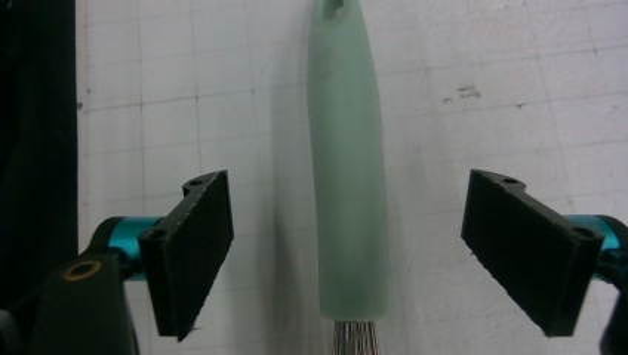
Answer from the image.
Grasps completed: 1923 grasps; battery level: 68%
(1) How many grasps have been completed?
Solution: 1923 grasps have been completed.
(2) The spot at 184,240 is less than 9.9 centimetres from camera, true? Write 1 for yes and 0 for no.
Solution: 1
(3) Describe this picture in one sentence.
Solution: A pale green handle with thin metal wires coming out of one end lies on a white surface marked with grid lines, with black gripper fingers on either side.
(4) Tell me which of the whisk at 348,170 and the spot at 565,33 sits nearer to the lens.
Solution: the whisk at 348,170
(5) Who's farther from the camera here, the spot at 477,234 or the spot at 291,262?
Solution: the spot at 291,262
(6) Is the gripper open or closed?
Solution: The gripper is open.
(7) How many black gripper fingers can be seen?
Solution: Two gripper fingers
